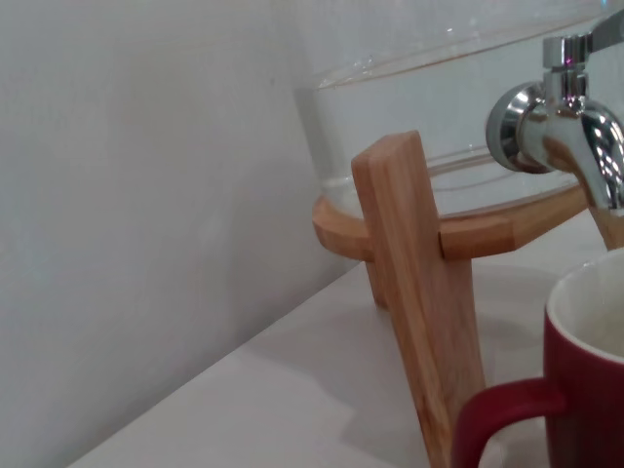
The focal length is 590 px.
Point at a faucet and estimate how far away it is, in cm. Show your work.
Location: (566, 117)
Edge pixels: (490, 112), (612, 112)
Apparent size = 612 - 490 = 122 px
True size ≈ 4.2 cm
Distance = focal length × true size / apparent size = 590 × 4.2 / 122 = 20.3 cm
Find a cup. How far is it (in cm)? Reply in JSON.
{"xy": [585, 370], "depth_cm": 16.4}
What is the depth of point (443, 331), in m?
0.23
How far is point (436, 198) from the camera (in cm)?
24.6
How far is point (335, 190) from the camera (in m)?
0.28
